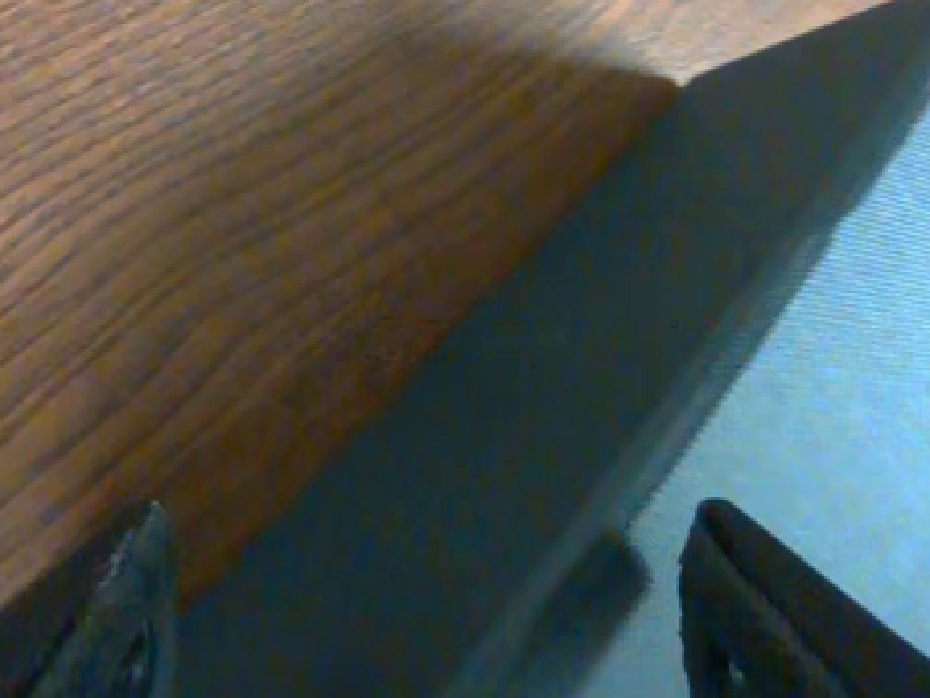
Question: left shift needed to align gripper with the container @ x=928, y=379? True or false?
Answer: False.

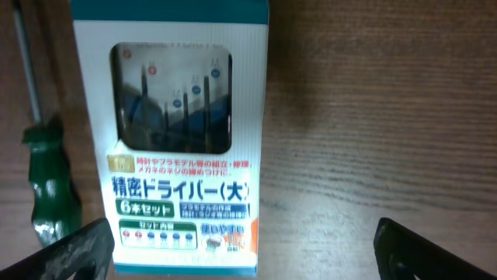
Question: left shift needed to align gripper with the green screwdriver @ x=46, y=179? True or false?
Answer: True.

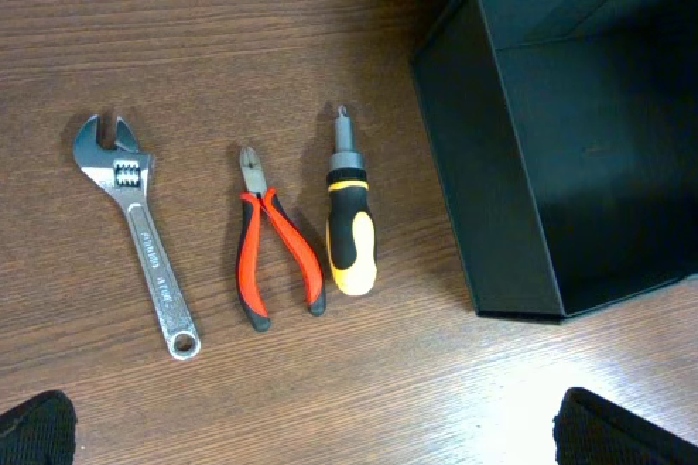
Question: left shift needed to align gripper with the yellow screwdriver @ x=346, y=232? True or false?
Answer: False.

